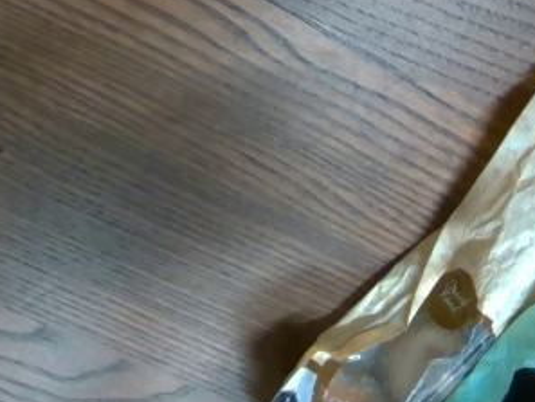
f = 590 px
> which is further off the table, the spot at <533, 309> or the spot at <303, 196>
spot at <533, 309>
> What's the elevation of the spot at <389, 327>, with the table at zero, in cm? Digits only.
1.6
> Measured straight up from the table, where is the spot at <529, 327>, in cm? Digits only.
4.8
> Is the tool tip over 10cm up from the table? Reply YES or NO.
YES
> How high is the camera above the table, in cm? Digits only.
22.9
